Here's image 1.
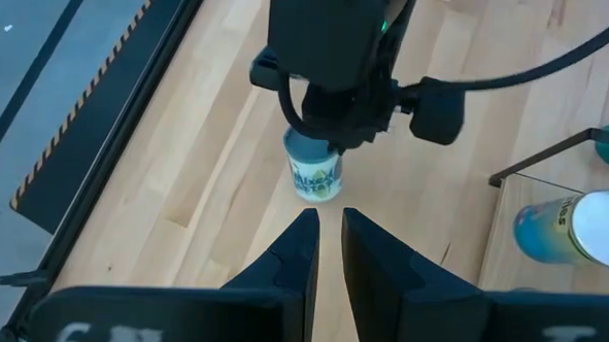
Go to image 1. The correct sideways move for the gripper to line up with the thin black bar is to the right.
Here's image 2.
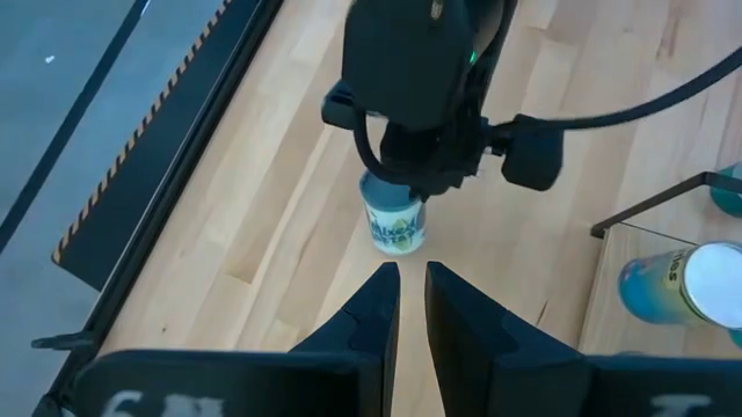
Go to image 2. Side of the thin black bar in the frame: right.
